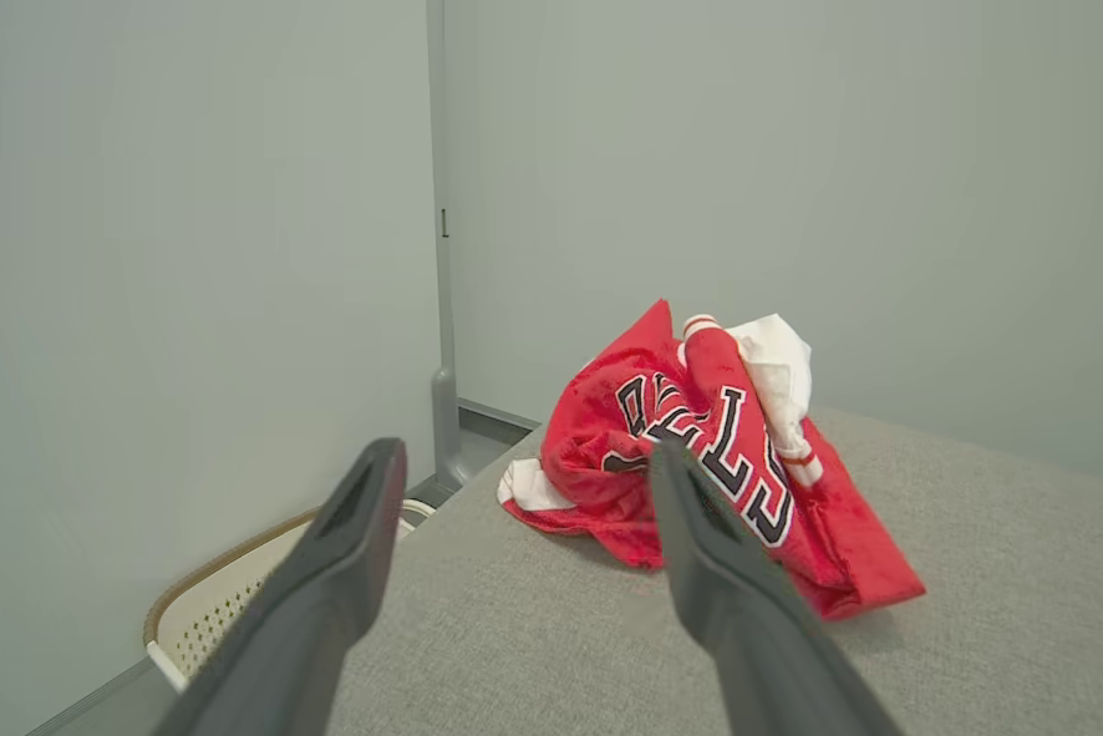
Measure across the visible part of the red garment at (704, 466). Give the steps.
Real size ~ 21.6 cm
Edge pixels: (562, 395), (911, 570)
Apparent size = sqrt((911 - 562)**2 + (570 - 395)**2) = 390 px
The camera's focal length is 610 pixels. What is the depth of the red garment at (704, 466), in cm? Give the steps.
Depth = focal length * real size / apparent size = 610 * 21.6 / 390 = 33.8 cm
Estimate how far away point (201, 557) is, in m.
0.619
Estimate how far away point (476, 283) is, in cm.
101.5
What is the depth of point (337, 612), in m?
0.076
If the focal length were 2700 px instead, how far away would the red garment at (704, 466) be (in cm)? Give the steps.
Depth = focal length * real size / apparent size = 2700 * 21.6 / 390 = 149.5 cm
